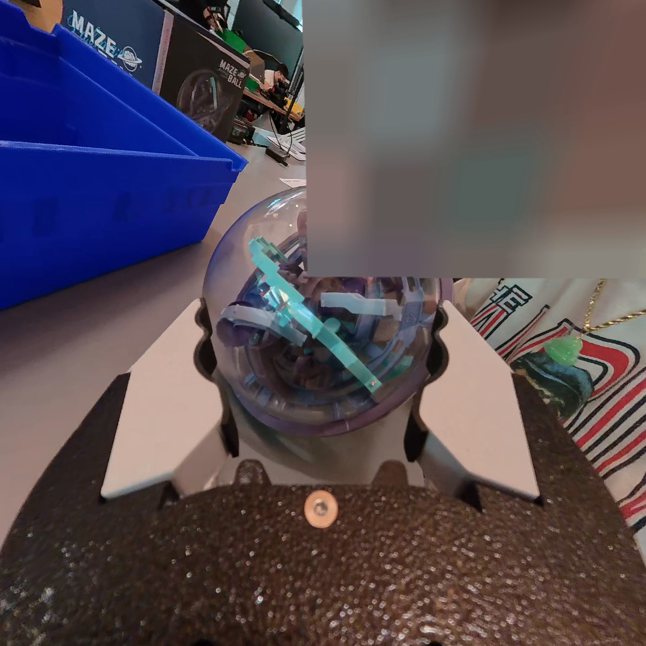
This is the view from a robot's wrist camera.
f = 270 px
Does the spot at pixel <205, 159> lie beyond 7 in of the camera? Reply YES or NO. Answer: YES
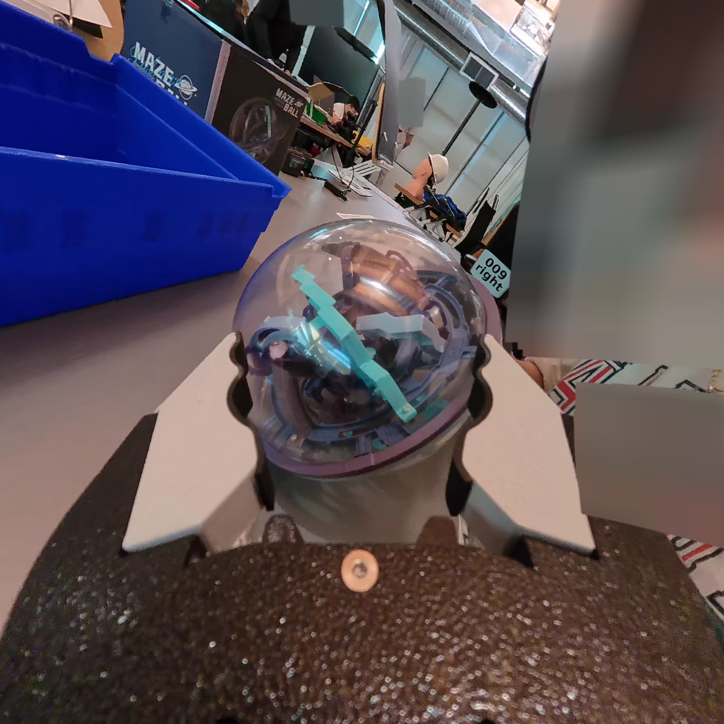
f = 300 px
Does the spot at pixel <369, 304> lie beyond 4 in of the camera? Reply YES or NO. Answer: YES
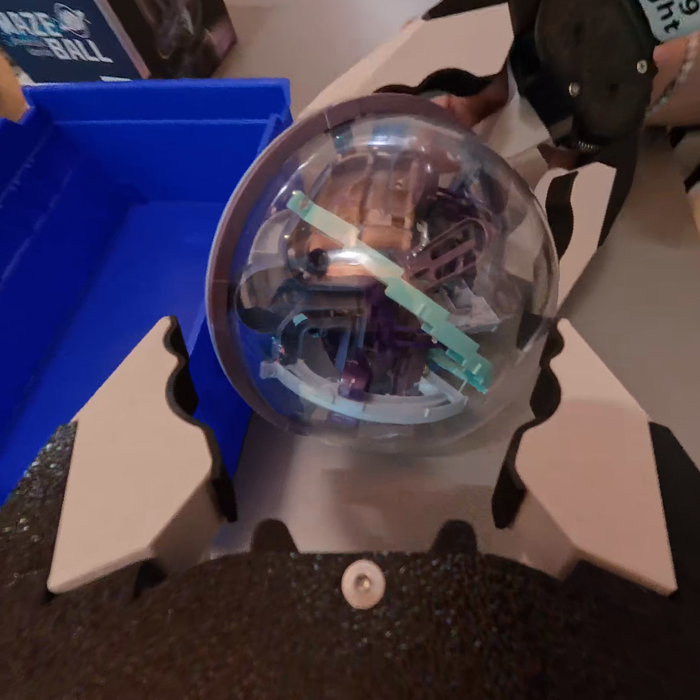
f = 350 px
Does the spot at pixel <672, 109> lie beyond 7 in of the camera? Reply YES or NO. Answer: YES
